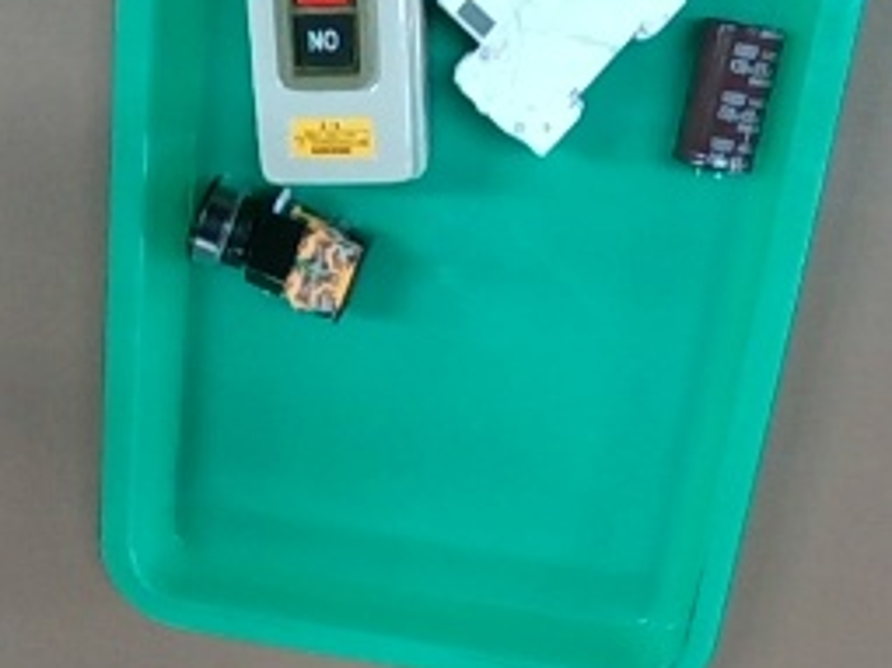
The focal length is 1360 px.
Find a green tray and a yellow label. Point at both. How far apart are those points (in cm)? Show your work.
Green tray: pixel (487, 480), depth ≈ 58.0 cm
Yellow label: pixel (316, 138), depth ≈ 48.8 cm
Offset across the image ≈ 13.8 cm
Depth offset = 58.0 − 48.8 = 9.2 cm
Total distance = √(offset across the image² + depth offset²) = √(13.8² + 9.2²) = 16.6 cm
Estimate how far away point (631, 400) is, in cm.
55.6
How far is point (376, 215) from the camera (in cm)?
54.1
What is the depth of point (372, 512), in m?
0.59
